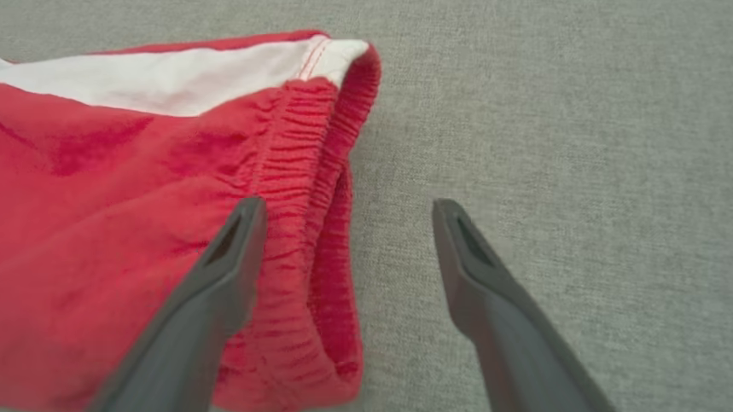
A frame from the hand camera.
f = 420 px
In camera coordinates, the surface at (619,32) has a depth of 20.2 centimetres.
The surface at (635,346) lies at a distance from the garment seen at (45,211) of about 22.0 centimetres.
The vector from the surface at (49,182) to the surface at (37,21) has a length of 16.6 centimetres.
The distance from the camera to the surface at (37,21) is 25.5 centimetres.
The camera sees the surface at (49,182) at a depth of 17.0 centimetres.
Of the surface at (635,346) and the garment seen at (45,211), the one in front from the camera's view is the surface at (635,346).
